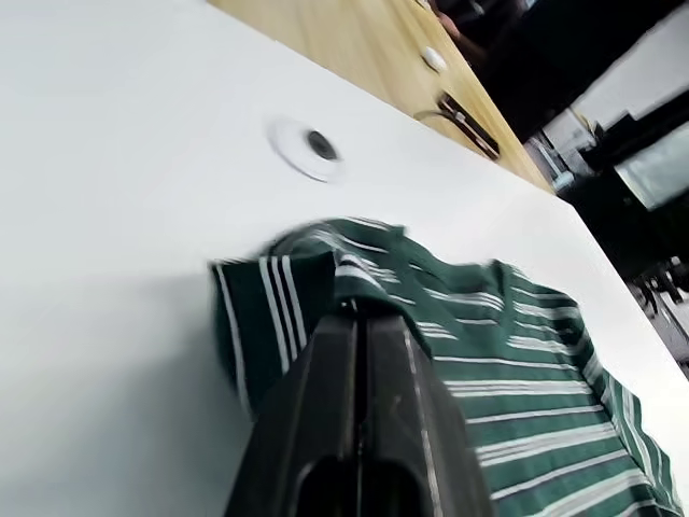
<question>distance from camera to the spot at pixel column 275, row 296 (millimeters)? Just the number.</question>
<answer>126</answer>
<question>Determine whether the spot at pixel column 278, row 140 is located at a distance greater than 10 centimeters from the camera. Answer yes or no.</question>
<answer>Yes</answer>
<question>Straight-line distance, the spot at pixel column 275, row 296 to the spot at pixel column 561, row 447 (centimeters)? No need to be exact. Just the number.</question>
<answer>21</answer>
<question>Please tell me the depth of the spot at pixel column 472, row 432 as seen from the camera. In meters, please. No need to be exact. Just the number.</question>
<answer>0.17</answer>
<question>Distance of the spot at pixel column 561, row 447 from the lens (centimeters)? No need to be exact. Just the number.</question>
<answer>21</answer>
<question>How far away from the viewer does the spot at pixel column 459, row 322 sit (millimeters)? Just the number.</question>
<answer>213</answer>
